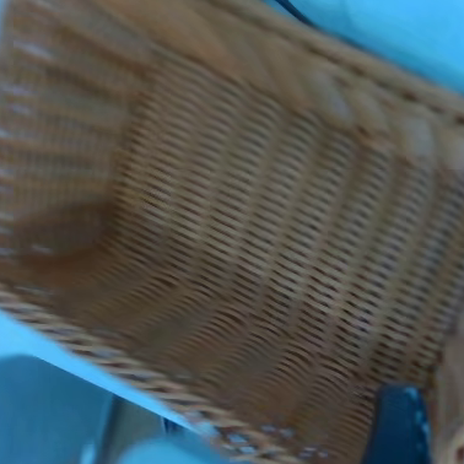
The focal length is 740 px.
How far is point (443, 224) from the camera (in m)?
0.42
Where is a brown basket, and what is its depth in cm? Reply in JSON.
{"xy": [278, 230], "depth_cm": 45.5}
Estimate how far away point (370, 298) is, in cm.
44.1
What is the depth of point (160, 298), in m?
0.46
